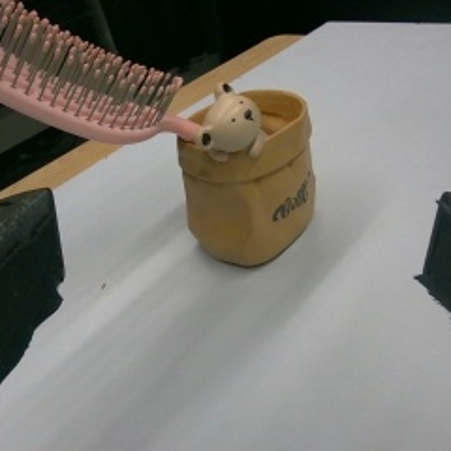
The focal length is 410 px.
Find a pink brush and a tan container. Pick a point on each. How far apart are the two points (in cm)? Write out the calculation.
Pink brush: pixel (93, 94), depth ≈ 16.5 cm
Tan container: pixel (250, 194), depth ≈ 21.5 cm
Offset across the image ≈ 7.8 cm
Depth offset = 21.5 - 16.5 = 5.0 cm
Straight-line distance = sqrt(offset across the image^2 + depth offset^2) = sqrt(7.8^2 + 5.0^2) = 9.3 cm
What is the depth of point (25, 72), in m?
0.151
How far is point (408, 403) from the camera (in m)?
0.170
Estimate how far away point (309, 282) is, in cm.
23.0
